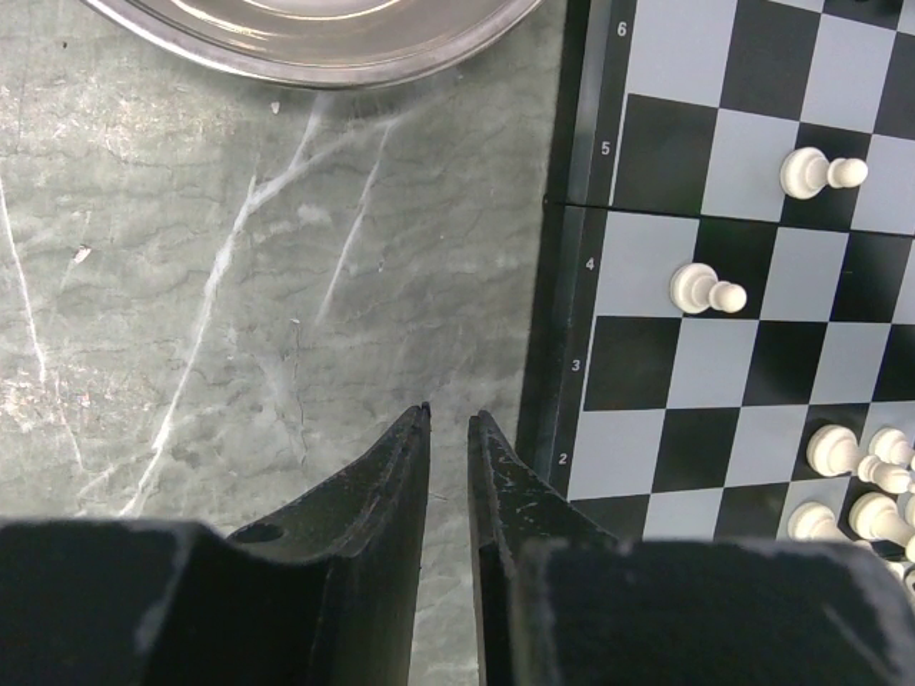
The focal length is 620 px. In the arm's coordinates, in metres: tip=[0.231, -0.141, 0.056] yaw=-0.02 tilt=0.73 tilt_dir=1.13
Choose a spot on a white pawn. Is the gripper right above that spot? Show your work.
White pawn: pixel (809, 172)
Where the gripper would land: (401, 369)
Offset right in the image ≈ 0.125 m
Offset up in the image ≈ 0.062 m
Image right, in the arm's axes = (cos(yaw), sin(yaw)) = (cos(-0.02), sin(-0.02)) = (1.000, -0.020)
Image up, in the arm's axes = (-sin(yaw), cos(yaw)) = (0.020, 1.000)
Move = offset right * image right + offset up * image up = 0.125 * (1.000, -0.020) + 0.062 * (0.020, 1.000) = (0.126, 0.059) m
Goal = tip + move = (0.231, -0.141) + (0.126, 0.059) = (0.357, -0.082) m
Distance to move = sqrt(0.126^2 + 0.059^2) = 0.139 m
Lined up (within 0.02 m)? 0.139 >= 0.02, so no
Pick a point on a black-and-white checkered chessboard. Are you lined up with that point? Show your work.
Black-and-white checkered chessboard: pixel (729, 82)
Where the gripper would land: (401, 369)
Offset right in the image ≈ 0.096 m
Offset up in the image ≈ 0.087 m
Image right, in the arm's axes = (cos(yaw), sin(yaw)) = (cos(-0.02), sin(-0.02)) = (1.000, -0.020)
Image up, in the arm's axes = (-sin(yaw), cos(yaw)) = (0.020, 1.000)
Move = offset right * image right + offset up * image up = 0.096 * (1.000, -0.020) + 0.087 * (0.020, 1.000) = (0.098, 0.085) m
Goal = tip + move = (0.231, -0.141) + (0.098, 0.085) = (0.329, -0.056) m
Distance to move = sqrt(0.098^2 + 0.085^2) = 0.130 m
Lined up (within 0.02 m)? 0.130 >= 0.02, so no
